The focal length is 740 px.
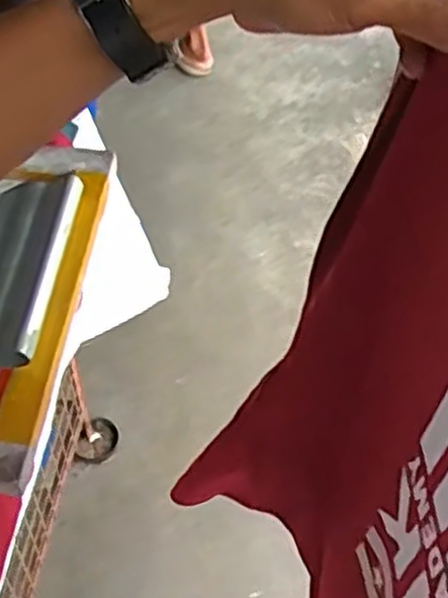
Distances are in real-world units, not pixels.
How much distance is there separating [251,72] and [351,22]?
2419mm

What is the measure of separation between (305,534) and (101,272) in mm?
558

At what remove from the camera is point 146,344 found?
196.5 centimetres

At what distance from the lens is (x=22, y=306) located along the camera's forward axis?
0.723 meters

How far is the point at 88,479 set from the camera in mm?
1638

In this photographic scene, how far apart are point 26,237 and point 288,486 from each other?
391 mm

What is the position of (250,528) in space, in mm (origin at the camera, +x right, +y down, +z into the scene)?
(57, 500, 1580)

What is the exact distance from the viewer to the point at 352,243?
497 millimetres

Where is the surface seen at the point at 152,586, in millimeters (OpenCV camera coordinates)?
(-150, 606, 1504)

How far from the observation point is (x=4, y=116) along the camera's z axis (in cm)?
38.7

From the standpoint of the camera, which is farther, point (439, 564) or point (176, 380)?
point (176, 380)

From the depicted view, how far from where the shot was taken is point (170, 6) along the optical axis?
0.368 metres

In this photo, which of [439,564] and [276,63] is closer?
[439,564]

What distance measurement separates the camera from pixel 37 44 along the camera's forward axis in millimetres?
368

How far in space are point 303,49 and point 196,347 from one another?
1351mm

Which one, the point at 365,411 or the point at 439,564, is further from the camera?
the point at 365,411

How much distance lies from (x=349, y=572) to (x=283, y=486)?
0.137m

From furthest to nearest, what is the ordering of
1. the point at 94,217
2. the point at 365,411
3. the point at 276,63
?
1. the point at 276,63
2. the point at 94,217
3. the point at 365,411

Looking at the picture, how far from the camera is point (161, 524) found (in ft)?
5.206

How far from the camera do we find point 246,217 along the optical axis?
224.5 cm

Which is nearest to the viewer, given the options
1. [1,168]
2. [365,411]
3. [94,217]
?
[1,168]

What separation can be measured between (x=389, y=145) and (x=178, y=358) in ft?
4.985

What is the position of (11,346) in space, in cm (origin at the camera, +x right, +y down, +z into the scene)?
(-20.6, 4.6, 70.4)
